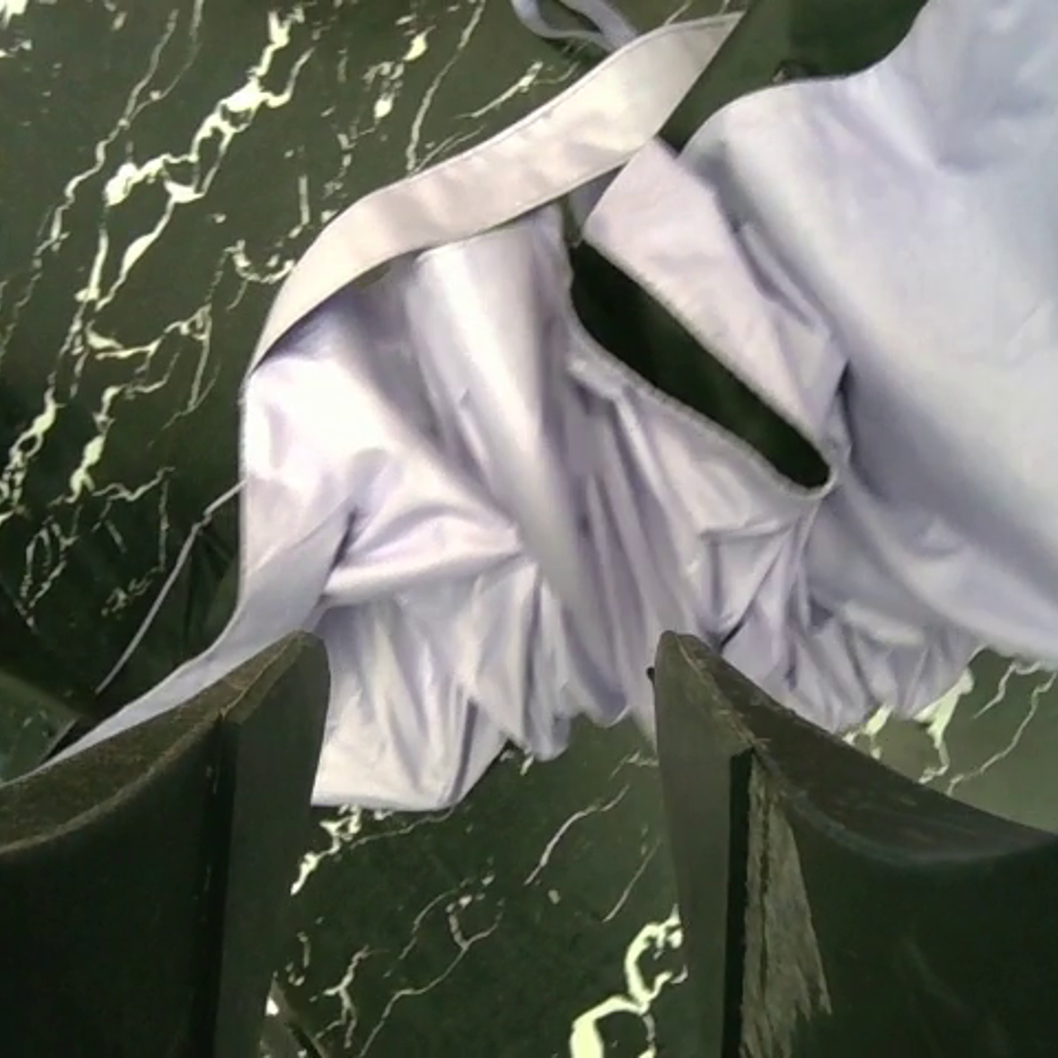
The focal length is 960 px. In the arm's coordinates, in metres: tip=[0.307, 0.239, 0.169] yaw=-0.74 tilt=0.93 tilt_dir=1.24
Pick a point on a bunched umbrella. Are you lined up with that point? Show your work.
Bunched umbrella: at (591, 486)
Going straight down, the gripper lands at: (655, 602)
Error right in the image ≈ -0.013 m
Error up in the image ≈ 0.026 m
Image right, in the arm's axes = (cos(yaw), sin(yaw)) = (cos(-0.74), sin(-0.74)) = (0.738, -0.674)
Image up, in the arm's axes = (-sin(yaw), cos(yaw)) = (0.674, 0.738)
Move = error right × image right + error up × image up = -0.013 × (0.738, -0.674) + 0.026 × (0.674, 0.738) = (0.008, 0.028) m
Goal = tip + move = (0.307, 0.239) + (0.008, 0.028) = (0.315, 0.267) m
Distance to move = √(0.008² + 0.028²) = 0.029 m
Lined up (within 0.02 m)? 0.029 ≥ 0.02, so no
